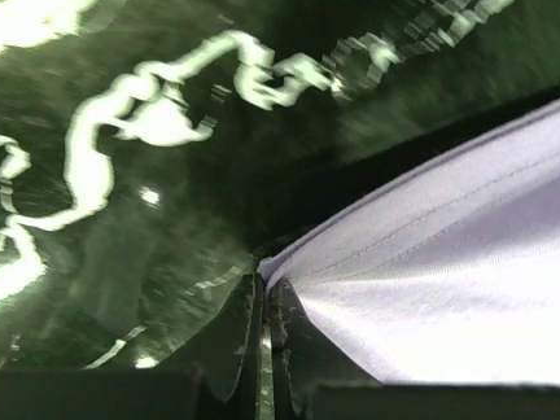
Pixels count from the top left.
Estimate depth: the spot at (259, 95). Use centimeters. Return JSON.

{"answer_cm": 13.3}

Between the spot at (0, 174) and the spot at (350, 331), how much farther out is the latter, in centimeters? Return JSON.

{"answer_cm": 2.5}

Which one is less deep in the scene, the spot at (228, 245) or the spot at (3, 64)? Return JSON.

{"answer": "spot at (3, 64)"}

Depth to the spot at (313, 278), please. Use centimeters. Return JSON.

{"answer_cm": 15.5}

How far is the spot at (350, 331) to the spot at (421, 135), in centimeters? Return JSON.

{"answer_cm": 6.8}

Estimate depth: the spot at (421, 135). Use centimeters. Return JSON.

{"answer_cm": 14.0}

Please compute the straight-line distance between the spot at (0, 174) and the spot at (313, 278). Use centimeters. Return JSON.

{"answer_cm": 9.5}

